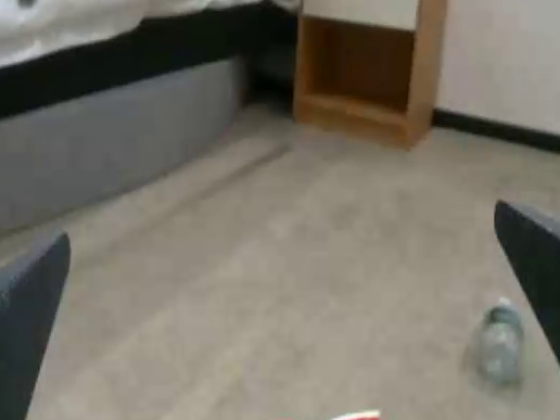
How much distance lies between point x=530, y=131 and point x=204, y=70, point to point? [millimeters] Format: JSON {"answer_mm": 1080}
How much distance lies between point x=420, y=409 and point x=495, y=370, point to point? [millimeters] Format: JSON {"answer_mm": 129}
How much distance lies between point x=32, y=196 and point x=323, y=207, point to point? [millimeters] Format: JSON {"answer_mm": 630}
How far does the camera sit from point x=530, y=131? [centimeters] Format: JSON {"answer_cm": 178.6}
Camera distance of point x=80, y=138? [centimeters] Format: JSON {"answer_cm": 107.4}
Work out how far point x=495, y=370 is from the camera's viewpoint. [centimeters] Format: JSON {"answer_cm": 78.1}
